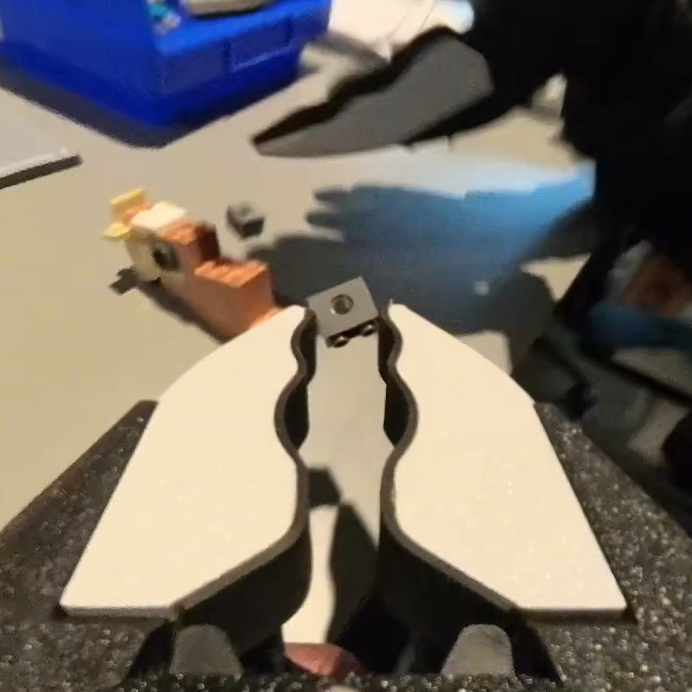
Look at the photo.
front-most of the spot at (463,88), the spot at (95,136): spot at (463,88)
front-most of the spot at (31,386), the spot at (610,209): spot at (31,386)
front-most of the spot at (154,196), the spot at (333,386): spot at (333,386)
